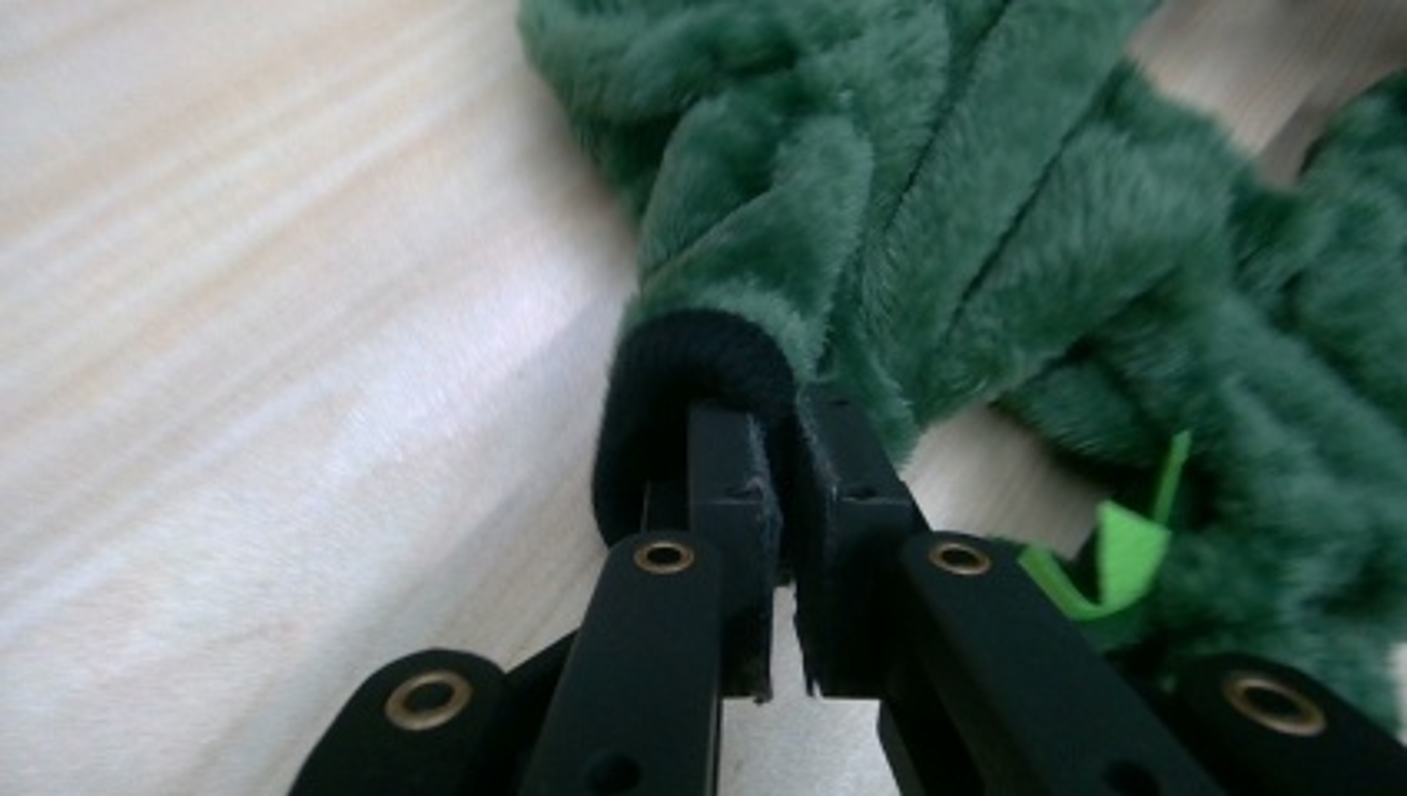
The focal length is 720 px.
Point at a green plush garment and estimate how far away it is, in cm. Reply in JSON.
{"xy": [930, 200], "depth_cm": 13.0}
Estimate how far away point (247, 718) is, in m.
0.10
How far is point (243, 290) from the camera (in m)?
0.12
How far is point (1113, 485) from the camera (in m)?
0.14
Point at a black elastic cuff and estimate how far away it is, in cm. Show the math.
Location: (695, 356)
Edges: (597, 456), (770, 338)
Size in the image = √((770 − 597)² + (456 − 338)²) = 209 px
Real size ≈ 2.7 cm
Depth = focal length × real size ÷ size in the image = 720 × 2.7 ÷ 209 = 9.3 cm
